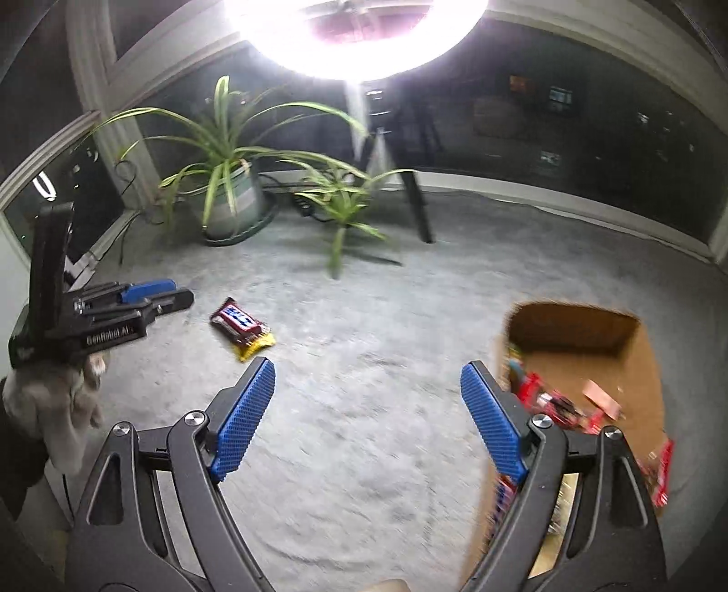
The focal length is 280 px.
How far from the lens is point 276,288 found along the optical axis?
13.79 inches

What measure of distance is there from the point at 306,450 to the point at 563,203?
1.738 ft

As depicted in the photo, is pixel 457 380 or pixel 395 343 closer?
pixel 457 380

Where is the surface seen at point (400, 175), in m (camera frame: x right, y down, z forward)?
(0.043, -0.137, 0.322)

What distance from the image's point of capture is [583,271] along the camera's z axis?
306 millimetres

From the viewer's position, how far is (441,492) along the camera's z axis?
178mm

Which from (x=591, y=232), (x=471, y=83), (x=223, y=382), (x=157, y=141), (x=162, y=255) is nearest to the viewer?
(x=223, y=382)

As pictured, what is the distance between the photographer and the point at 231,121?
340 millimetres

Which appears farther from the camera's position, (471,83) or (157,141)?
(157,141)

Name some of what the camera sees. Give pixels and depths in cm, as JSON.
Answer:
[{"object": "large potted plant", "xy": [228, 191], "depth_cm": 30.7}, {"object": "chocolate bar", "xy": [241, 326], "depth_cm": 29.0}, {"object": "black tripod leg", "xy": [417, 205], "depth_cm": 34.5}, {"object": "smaller plant", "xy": [341, 205], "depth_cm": 33.2}, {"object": "cardboard box", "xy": [573, 326], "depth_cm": 21.9}]

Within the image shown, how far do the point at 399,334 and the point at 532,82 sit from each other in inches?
16.73

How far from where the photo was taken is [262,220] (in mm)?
447

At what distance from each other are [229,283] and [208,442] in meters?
0.34

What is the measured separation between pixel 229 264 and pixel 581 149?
618 mm

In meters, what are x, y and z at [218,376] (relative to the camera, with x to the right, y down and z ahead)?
(-0.164, 0.099, 0.272)

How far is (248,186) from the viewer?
15.64 inches

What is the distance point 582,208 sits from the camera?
0.38m

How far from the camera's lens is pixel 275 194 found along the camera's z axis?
1.709 feet
